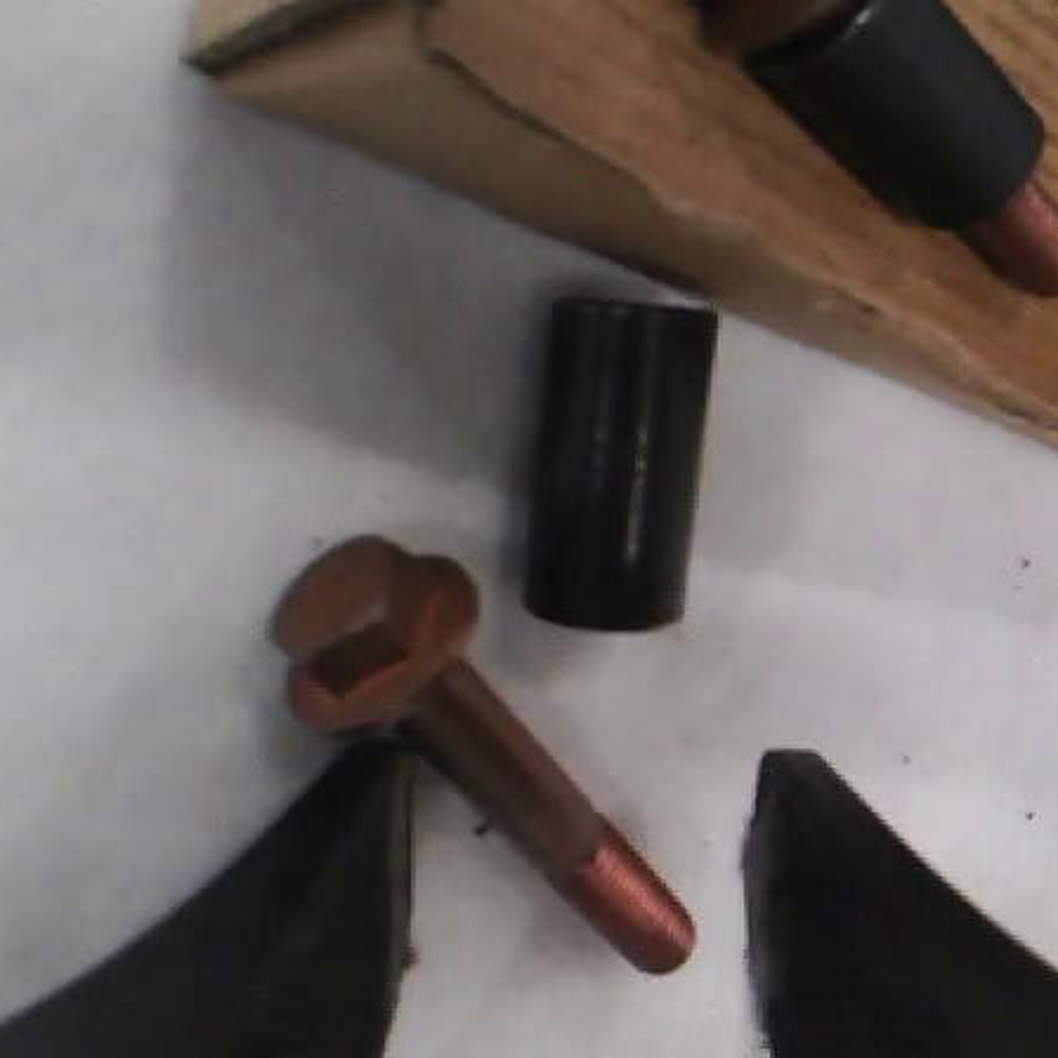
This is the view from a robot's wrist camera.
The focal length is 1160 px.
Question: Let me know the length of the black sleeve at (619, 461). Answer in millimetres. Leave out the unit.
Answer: 33

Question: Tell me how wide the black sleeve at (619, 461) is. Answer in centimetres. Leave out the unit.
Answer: 1.8

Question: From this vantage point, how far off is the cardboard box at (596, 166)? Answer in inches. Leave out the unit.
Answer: 3.3

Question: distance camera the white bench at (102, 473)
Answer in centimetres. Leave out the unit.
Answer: 10.2

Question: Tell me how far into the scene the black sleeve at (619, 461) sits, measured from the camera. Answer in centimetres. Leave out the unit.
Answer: 11.6

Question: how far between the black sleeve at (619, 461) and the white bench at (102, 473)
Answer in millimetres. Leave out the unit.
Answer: 48

